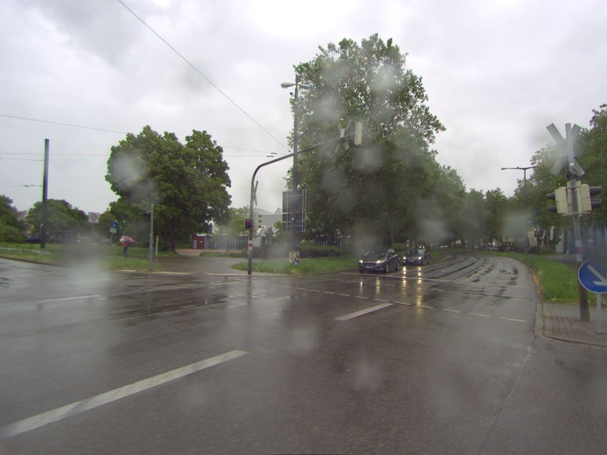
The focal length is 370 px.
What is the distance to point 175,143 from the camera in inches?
1454

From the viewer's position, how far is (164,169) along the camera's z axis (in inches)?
1573

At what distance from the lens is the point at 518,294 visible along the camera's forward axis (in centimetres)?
700

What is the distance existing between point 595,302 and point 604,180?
3267 centimetres

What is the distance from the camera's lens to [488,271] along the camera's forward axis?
24.1 ft

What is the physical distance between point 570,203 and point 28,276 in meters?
18.3

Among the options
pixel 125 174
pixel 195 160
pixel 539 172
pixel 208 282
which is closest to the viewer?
pixel 208 282

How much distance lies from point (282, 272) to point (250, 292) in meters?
1.98

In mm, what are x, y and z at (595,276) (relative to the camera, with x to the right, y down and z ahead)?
(5125, 825, 6436)

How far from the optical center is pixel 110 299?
35027mm

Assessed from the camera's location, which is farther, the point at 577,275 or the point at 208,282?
the point at 208,282

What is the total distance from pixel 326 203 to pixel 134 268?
72.7 feet

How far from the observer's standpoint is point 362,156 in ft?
86.8

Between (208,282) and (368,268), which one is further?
(368,268)

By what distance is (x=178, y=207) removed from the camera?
36.1m

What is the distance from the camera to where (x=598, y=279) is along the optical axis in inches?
253

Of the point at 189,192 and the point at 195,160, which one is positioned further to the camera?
the point at 195,160

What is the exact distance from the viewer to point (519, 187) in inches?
2248

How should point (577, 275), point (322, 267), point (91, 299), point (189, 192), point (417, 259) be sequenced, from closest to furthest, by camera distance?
point (577, 275) → point (322, 267) → point (91, 299) → point (417, 259) → point (189, 192)

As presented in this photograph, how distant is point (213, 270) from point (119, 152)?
21.4 m

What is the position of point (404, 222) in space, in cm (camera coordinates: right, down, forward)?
(1547, -75, 5701)

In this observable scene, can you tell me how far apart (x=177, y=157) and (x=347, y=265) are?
21.4 meters

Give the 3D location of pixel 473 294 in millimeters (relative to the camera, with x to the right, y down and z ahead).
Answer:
(3363, 1266, 7312)
